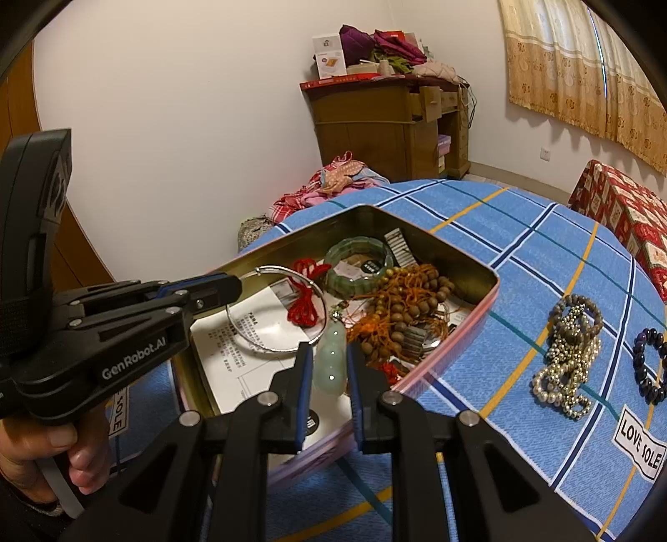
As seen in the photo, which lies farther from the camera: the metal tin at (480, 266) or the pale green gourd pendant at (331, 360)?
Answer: metal tin
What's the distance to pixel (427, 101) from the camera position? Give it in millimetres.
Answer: 817
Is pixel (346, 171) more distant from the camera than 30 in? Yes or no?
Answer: Yes
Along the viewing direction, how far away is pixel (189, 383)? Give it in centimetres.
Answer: 12.7
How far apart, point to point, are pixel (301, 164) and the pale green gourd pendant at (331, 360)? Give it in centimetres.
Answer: 135.3
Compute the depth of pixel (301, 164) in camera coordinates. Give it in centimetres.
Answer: 127.2
